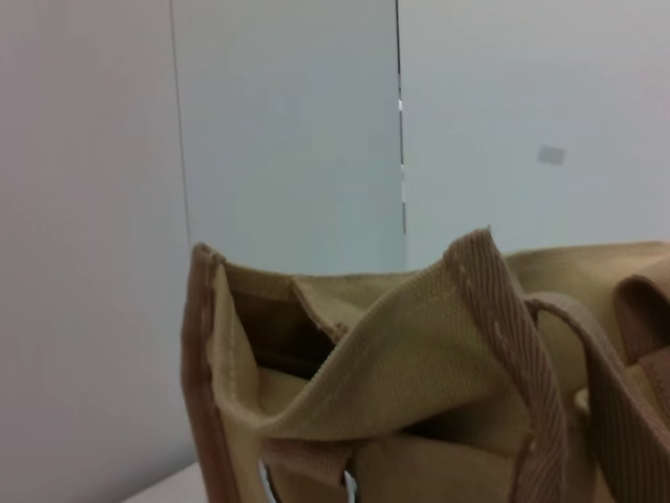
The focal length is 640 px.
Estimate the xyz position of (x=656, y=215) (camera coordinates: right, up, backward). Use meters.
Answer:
(0.388, 0.046, -0.760)

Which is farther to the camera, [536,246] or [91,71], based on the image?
[536,246]

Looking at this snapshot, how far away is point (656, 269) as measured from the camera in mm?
254

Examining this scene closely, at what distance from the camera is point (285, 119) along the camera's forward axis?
71.6 cm

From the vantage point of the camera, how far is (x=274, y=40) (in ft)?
2.30

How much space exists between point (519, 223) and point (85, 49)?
568mm

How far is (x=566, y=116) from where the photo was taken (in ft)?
2.63

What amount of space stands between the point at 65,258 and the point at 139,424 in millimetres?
165

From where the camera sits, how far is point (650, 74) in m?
0.75

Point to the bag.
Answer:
(398, 367)

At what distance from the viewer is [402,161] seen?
0.93 m

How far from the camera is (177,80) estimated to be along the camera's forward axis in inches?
23.33

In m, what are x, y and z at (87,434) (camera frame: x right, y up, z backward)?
(-0.197, -0.148, -0.528)

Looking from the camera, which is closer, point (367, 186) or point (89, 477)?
point (89, 477)

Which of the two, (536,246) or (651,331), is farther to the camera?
(536,246)

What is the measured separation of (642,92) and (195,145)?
52.2 cm

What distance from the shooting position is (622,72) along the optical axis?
76.3 centimetres

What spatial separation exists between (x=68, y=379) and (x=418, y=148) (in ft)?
1.90
